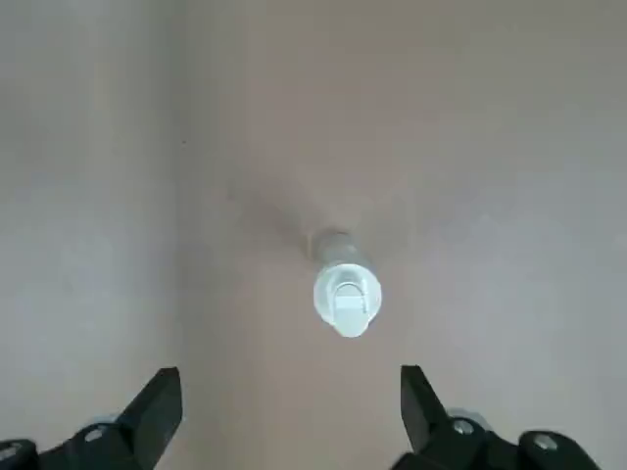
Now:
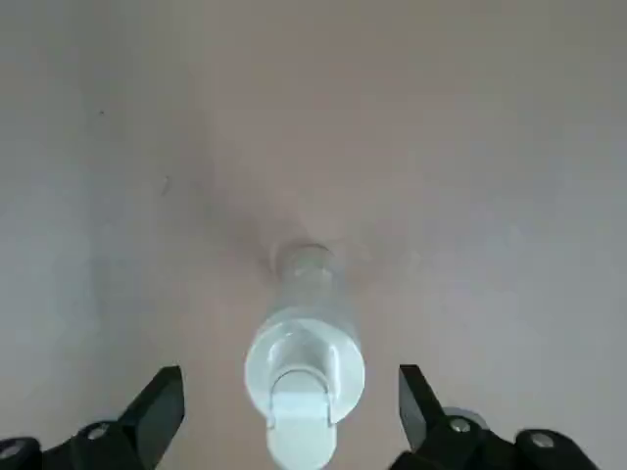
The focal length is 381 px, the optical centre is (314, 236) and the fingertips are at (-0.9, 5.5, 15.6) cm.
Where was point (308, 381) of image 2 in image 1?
[351, 290]
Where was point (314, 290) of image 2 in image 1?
[346, 257]
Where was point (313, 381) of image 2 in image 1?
[354, 290]
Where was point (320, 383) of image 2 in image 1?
[359, 291]
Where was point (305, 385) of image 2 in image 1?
[350, 292]
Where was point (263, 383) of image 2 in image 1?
[326, 302]
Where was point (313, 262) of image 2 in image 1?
[342, 242]
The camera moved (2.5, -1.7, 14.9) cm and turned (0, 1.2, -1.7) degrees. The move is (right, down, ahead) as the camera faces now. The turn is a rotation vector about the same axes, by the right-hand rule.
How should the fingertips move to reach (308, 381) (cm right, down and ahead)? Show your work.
Same point in image 1: (351, 290)
Lens distortion: small
Without the rotation = (351, 290) rotated by (0, -1.2, 1.7) degrees = (341, 291)
Shift in y = 291 - 381 = -90 px
Pixels from centre = 291 - 236 = 55 px
Depth = (focal length * move down - pixels from centre * move ahead) / shift = (381 * (-1.7) - 55 * 14.9) / (-90) = (-647.7 - 819.5) / (-90) = -1467.2 / (-90) = 16.3 cm
Right of the camera = (x - centre x) * depth / focal length = (308 - 314) * 16.3 / 381 = -0.3 cm
Down from the camera = (y - centre y) * depth / focal length = (381 - 236) * 16.3 / 381 = 6.2 cm
From the fingertips = (right, down, depth) - fingertips = (-0.3, 6.2, 16.3) - (-0.9, 5.5, 15.6) = (0.6, 0.7, 0.7) cm
Between the fingers? maybe
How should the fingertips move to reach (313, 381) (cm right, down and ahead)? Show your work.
Same point in image 1: (354, 290)
Lens distortion: small
Without the rotation = (354, 290) rotated by (0, -1.2, 1.7) degrees = (344, 291)
Shift in y = 291 - 381 = -90 px
Pixels from centre = 291 - 236 = 55 px
Depth = (focal length * move down - pixels from centre * move ahead) / shift = (381 * (-1.7) - 55 * 14.9) / (-90) = (-647.7 - 819.5) / (-90) = -1467.2 / (-90) = 16.3 cm
Right of the camera = (x - centre x) * depth / focal length = (313 - 314) * 16.3 / 381 = 0.0 cm
Down from the camera = (y - centre y) * depth / focal length = (381 - 236) * 16.3 / 381 = 6.2 cm
From the fingertips = (right, down, depth) - fingertips = (0.0, 6.2, 16.3) - (-0.9, 5.5, 15.6) = (0.9, 0.7, 0.7) cm
Between the fingers? maybe
